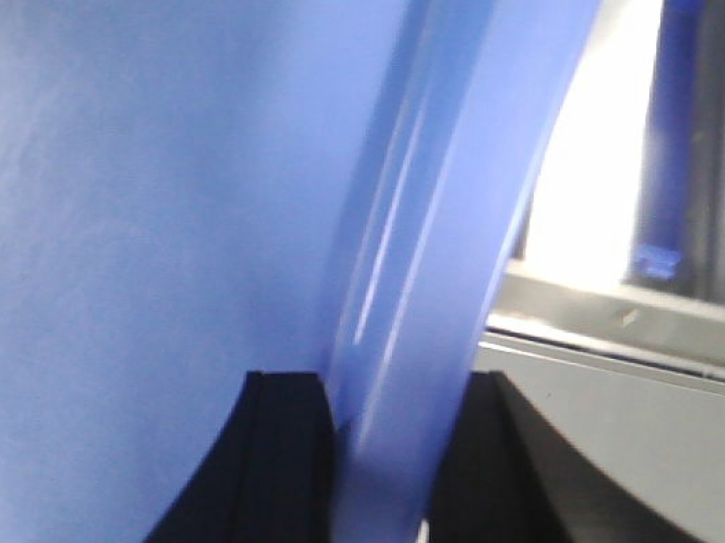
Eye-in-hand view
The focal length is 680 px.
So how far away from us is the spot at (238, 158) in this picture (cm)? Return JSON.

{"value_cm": 15.8}

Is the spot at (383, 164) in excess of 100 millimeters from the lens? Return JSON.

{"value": true}

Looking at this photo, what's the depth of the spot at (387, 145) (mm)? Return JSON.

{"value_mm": 154}

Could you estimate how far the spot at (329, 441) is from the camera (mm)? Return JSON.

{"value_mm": 99}

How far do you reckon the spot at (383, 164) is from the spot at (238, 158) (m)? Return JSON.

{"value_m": 0.034}

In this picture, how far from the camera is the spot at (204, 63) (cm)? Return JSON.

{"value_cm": 15.7}

